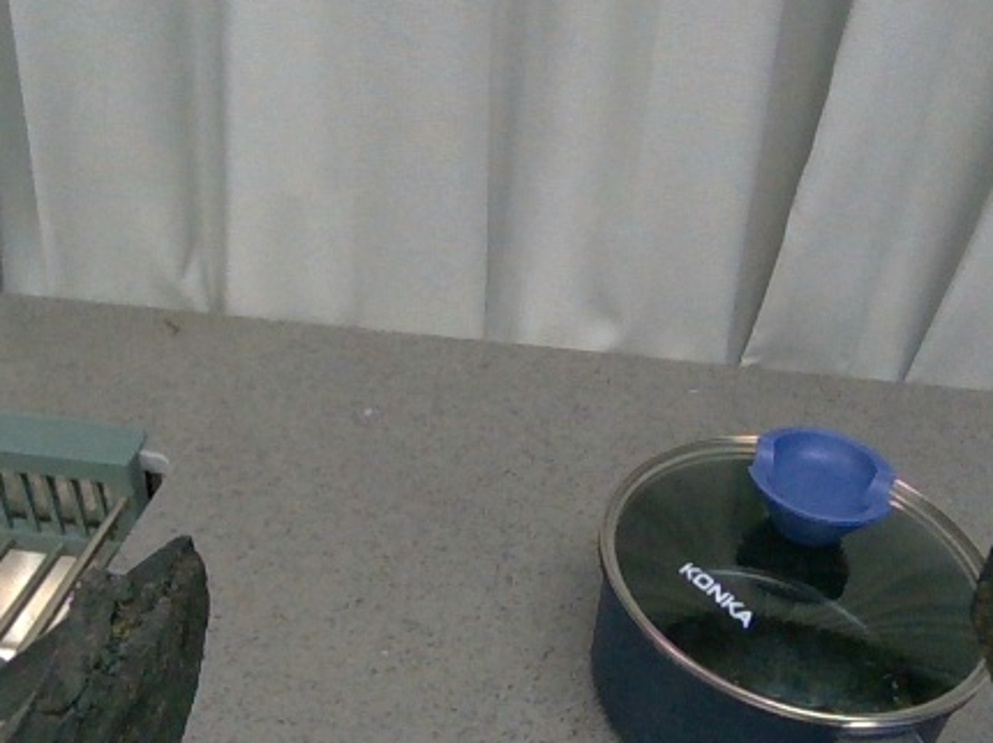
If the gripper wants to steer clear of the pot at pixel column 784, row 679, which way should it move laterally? left
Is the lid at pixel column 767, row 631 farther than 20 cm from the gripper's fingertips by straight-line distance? yes
